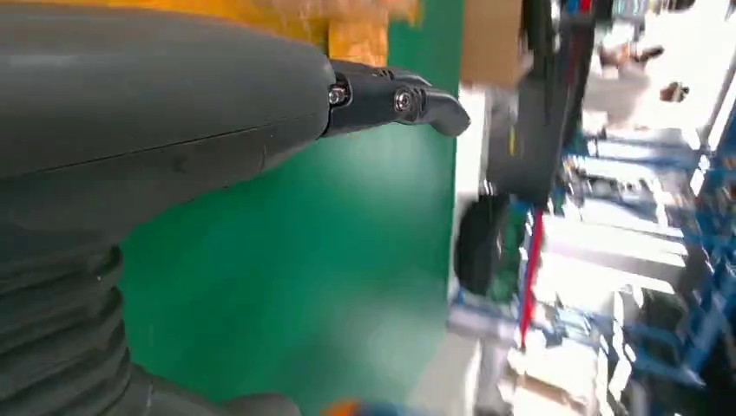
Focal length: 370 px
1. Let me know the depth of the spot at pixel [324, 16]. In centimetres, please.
Looks like 38.9 centimetres.
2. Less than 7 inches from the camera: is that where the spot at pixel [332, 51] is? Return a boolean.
False
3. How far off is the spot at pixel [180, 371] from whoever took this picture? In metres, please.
Roughly 0.322 metres from the viewpoint.
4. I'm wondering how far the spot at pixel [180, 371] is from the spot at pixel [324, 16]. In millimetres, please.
I'd say 370 millimetres.
